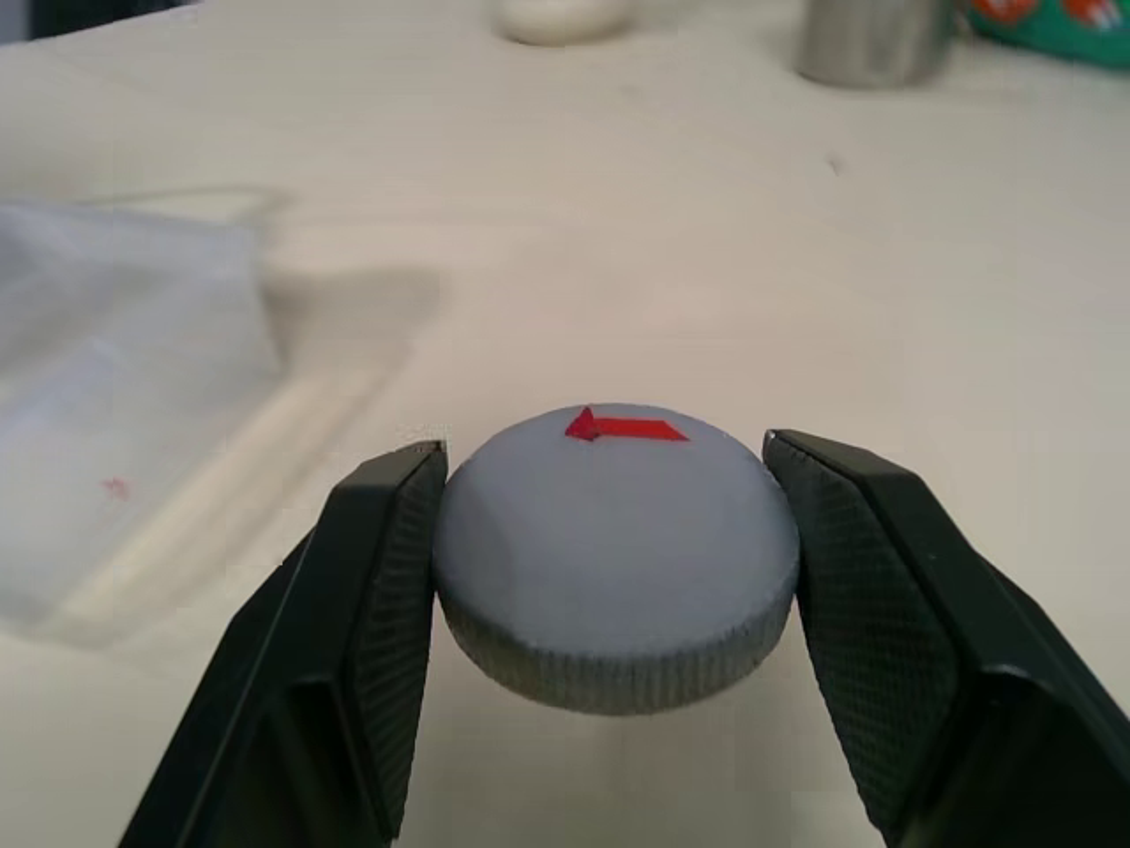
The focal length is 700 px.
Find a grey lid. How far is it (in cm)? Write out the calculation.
Position in the image: (617, 557)
Edges: (433, 559), (798, 559)
Span in pixels = 798 - 433 = 365 px
Real span ≈ 4.4 cm
Distance = focal length × real span / span in pixels = 700 × 4.4 / 365 = 8.4 cm
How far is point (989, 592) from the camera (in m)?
0.062
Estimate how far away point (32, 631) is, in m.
0.153
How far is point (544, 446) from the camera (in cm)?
9.9
